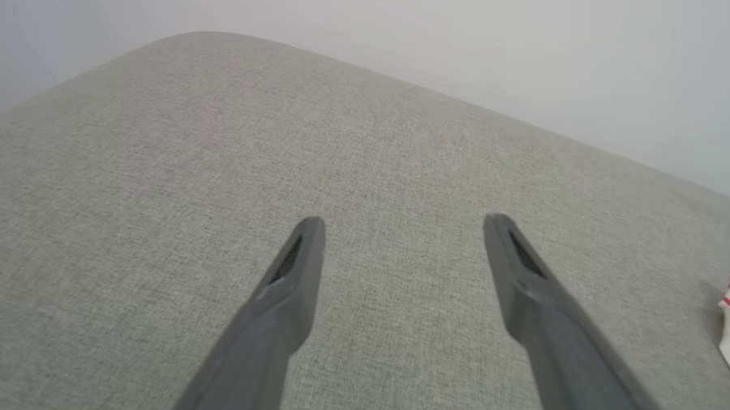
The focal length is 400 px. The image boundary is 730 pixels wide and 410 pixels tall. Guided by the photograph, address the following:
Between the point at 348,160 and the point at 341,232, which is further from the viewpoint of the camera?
the point at 348,160

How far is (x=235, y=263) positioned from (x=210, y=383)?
15.2 centimetres

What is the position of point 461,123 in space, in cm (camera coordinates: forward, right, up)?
(38.1, 9.4, 8.0)

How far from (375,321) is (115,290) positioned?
11.9cm

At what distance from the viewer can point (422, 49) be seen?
58.6cm

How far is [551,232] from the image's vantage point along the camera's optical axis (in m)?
0.27

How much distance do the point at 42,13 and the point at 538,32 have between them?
80.6 cm

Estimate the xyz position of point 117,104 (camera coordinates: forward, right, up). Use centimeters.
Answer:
(30.5, -18.2, 7.5)

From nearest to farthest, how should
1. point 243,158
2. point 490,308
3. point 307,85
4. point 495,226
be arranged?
point 495,226 < point 490,308 < point 243,158 < point 307,85

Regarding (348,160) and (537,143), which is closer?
(348,160)

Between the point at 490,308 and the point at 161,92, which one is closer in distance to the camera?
the point at 490,308

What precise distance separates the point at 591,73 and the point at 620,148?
0.14 m

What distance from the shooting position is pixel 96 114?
0.958 ft

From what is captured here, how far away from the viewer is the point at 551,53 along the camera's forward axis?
547 millimetres

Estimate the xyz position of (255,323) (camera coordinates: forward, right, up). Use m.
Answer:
(0.073, -0.019, -0.021)

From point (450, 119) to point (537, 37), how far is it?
27.3 centimetres

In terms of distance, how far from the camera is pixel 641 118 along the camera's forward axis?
0.57 metres

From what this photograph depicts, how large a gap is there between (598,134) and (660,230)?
0.35 m

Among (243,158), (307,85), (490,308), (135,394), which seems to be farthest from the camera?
(307,85)

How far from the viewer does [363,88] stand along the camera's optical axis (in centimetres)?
40.2

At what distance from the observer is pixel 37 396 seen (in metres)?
0.16

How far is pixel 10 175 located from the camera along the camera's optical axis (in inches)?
9.21

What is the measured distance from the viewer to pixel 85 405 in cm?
15.7
